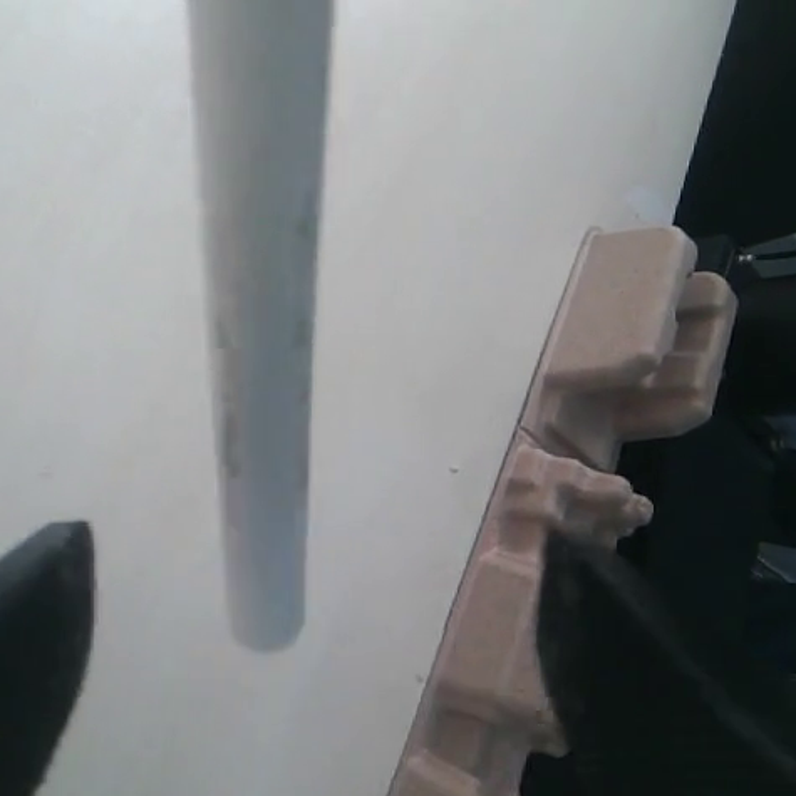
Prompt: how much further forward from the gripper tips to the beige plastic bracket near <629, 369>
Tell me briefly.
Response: Approximately 224 mm.

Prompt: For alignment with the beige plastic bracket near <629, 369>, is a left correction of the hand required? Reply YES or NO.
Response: NO

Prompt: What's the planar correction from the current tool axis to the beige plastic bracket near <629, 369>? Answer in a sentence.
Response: Go 128 mm right and 52 mm down.

